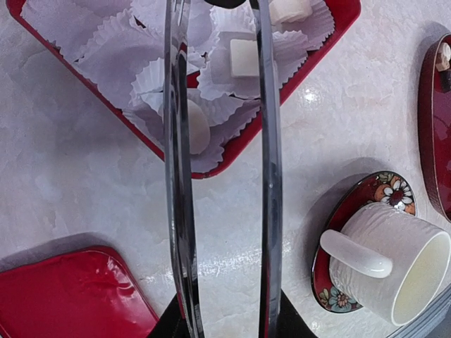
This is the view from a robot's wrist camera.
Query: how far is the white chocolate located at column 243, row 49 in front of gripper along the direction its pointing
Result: 11.8 cm.
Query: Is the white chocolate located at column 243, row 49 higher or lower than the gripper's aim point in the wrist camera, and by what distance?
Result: Up: 9.2 cm.
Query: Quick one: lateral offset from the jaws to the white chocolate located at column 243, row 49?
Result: Right: 1.1 cm.
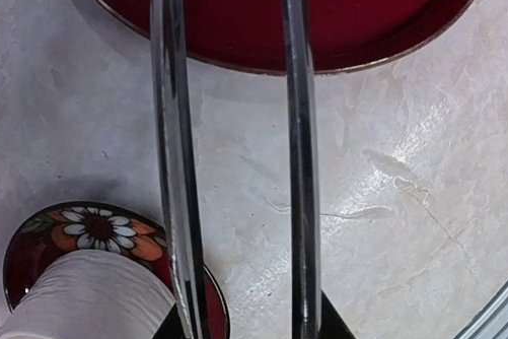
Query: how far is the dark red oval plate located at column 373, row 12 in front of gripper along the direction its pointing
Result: 14.6 cm.
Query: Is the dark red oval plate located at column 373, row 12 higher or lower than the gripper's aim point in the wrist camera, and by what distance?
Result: Up: 5.8 cm.
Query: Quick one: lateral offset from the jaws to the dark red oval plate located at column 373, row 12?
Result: Right: 7.6 cm.
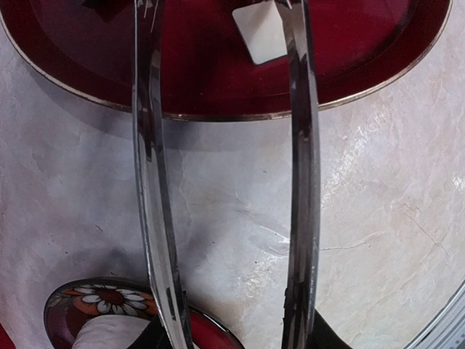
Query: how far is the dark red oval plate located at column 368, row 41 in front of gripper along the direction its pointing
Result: 7.3 cm.
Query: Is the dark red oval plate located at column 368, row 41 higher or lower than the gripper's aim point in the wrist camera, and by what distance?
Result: Up: 10.2 cm.
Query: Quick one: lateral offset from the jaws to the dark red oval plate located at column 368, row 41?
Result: Right: 7.4 cm.
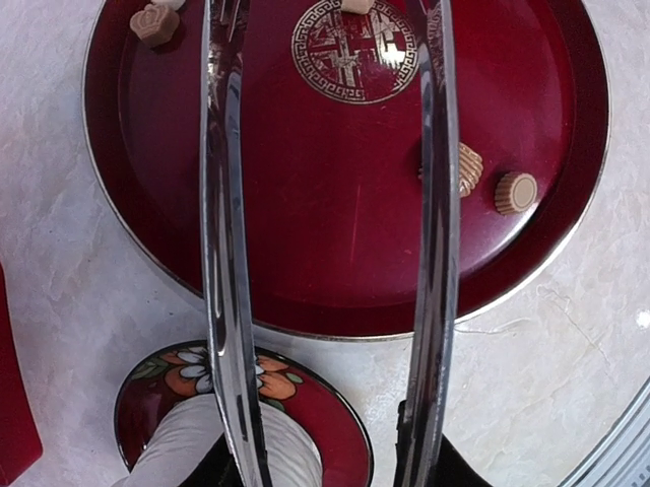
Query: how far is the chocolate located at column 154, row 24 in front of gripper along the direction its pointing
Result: 13.2 cm.
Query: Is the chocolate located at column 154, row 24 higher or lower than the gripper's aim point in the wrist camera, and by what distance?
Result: Up: 12.7 cm.
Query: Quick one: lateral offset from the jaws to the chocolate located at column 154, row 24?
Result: Left: 9.5 cm.
